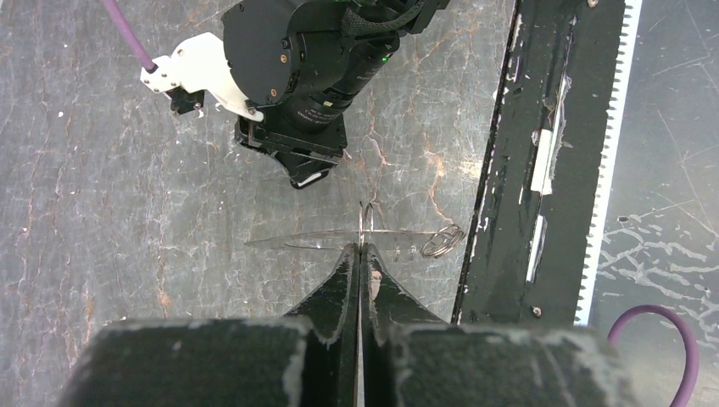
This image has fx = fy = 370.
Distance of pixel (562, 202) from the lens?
~388 mm
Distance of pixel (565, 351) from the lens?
~32 mm
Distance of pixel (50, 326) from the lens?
~449 mm
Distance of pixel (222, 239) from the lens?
~434 mm
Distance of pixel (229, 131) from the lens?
~450 mm
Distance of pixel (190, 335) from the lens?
~33 mm
